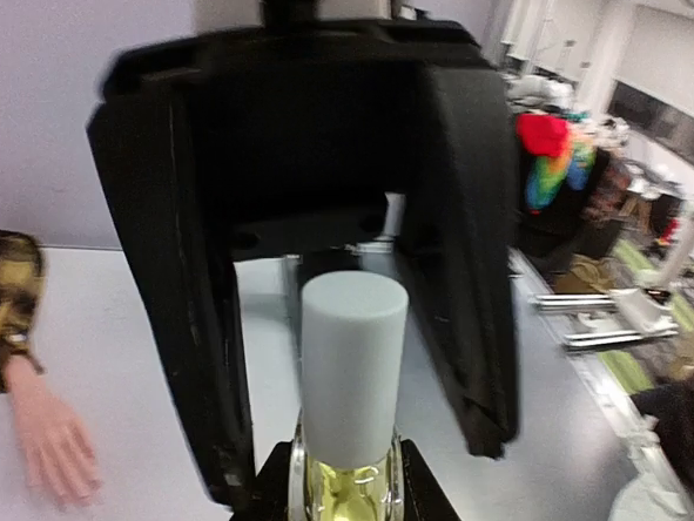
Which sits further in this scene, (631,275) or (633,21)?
(633,21)

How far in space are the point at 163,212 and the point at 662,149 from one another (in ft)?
18.30

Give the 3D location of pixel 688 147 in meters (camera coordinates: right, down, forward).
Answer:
(4.073, -1.324, 3.419)

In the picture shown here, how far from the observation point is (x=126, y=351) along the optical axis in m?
0.51

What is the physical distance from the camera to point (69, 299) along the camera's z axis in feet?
1.79

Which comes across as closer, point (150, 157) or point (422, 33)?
point (150, 157)

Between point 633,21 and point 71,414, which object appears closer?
point 71,414

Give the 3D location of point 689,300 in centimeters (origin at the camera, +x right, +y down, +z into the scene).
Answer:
(321.2, 39.9, 278.3)

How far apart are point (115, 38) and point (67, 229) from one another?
37.8 centimetres

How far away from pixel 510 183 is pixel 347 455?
59 millimetres

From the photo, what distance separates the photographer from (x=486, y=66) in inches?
2.99

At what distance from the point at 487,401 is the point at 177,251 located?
0.200 ft

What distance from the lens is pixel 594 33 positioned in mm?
3995

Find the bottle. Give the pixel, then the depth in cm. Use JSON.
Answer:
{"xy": [347, 507], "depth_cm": 6.4}

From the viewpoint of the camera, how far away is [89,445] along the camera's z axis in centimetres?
37.2

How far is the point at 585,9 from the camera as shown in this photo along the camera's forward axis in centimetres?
379.2

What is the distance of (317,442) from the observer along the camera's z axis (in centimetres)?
6.9

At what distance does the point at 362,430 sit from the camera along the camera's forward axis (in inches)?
2.56
